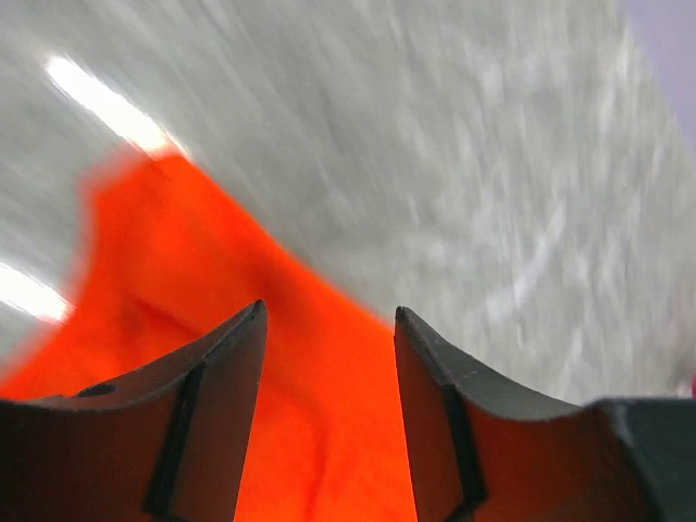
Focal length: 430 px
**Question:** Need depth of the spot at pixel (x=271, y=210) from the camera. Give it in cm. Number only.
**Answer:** 27.7

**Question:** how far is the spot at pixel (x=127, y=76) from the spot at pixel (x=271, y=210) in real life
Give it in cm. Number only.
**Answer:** 10.8

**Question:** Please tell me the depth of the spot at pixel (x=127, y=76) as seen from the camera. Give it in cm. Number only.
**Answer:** 22.8

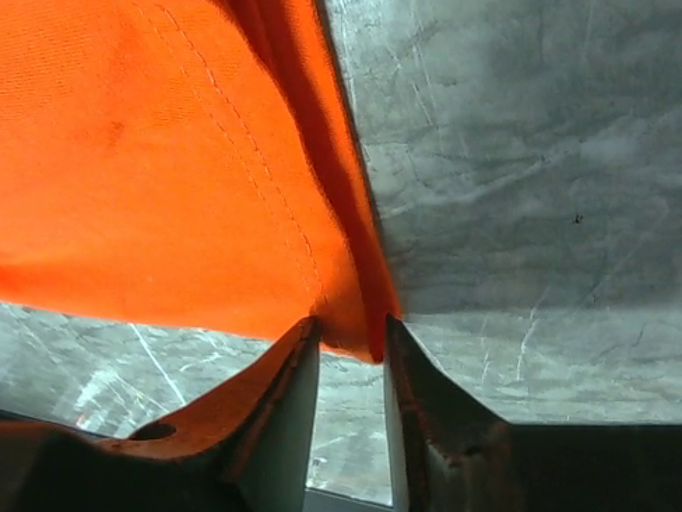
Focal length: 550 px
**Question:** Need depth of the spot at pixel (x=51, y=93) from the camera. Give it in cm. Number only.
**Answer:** 11.1

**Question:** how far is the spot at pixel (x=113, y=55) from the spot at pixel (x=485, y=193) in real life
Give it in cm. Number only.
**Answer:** 7.4

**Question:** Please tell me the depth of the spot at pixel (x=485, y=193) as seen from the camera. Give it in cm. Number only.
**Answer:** 10.8

